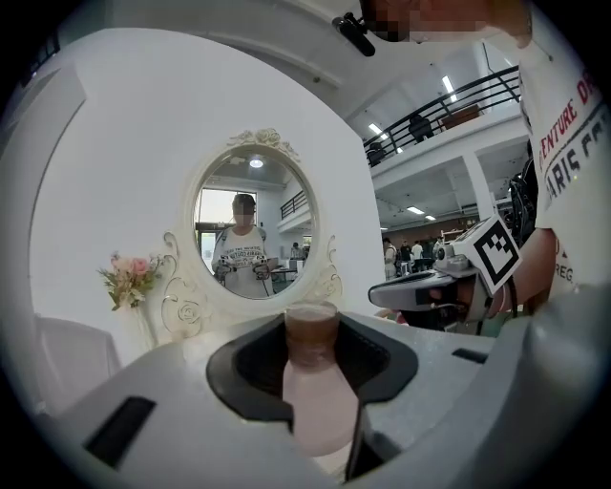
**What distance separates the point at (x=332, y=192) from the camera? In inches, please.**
29.3 inches

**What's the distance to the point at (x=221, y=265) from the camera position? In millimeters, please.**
432 millimeters

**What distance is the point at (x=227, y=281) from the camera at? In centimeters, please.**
43.4 centimeters

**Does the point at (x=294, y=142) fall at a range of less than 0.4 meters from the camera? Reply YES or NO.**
NO

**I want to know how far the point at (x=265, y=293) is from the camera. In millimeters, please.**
498 millimeters

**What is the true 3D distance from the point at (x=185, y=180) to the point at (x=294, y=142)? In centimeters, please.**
52.0 centimeters

